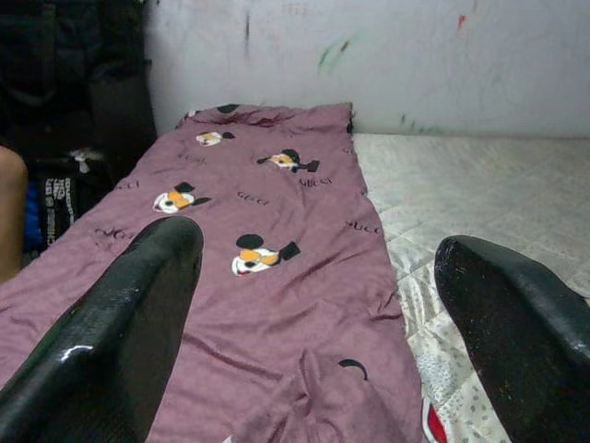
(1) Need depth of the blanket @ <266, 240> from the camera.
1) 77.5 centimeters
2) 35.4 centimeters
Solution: 1
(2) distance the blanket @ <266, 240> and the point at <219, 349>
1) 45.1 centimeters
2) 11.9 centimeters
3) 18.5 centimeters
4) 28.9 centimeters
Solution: 4
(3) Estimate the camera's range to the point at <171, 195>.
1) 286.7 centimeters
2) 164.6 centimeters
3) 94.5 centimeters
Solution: 3
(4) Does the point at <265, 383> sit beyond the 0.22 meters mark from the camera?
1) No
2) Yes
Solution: 2
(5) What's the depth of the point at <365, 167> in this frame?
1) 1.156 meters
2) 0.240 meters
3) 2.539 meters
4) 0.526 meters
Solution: 1
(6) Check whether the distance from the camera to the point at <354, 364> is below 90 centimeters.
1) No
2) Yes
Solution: 2
